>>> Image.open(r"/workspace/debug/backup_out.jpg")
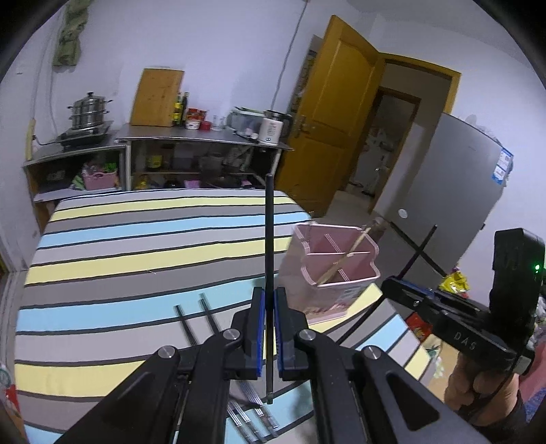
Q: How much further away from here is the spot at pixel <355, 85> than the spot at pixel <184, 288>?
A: 104.0 centimetres
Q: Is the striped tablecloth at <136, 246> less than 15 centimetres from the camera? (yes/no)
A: no
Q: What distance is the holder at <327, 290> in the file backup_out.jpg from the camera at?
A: 27.8 centimetres
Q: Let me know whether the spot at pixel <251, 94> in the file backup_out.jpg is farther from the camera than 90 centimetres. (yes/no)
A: yes
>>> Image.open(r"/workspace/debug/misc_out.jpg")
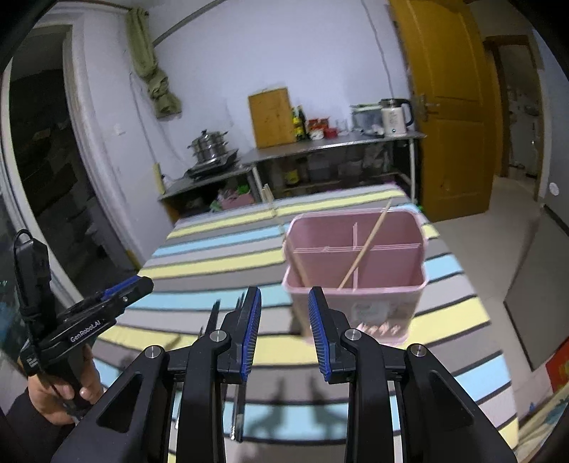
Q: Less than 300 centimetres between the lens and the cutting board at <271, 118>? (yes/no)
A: yes
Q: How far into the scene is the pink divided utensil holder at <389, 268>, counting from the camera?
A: 22.1 centimetres
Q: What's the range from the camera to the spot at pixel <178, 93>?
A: 138.2 centimetres
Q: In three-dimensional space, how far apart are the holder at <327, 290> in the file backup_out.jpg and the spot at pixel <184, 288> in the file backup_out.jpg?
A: 22.9 centimetres
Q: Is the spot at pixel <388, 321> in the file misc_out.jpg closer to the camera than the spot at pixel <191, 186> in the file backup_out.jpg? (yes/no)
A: yes
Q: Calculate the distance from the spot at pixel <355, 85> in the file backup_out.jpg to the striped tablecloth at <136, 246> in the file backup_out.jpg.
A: 197.4 centimetres
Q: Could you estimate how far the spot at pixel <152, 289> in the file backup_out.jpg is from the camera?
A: 30.1 centimetres
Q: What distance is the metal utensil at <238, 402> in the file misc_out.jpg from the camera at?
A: 21.6 centimetres
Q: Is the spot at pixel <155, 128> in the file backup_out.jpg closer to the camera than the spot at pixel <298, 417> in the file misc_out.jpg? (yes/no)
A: no
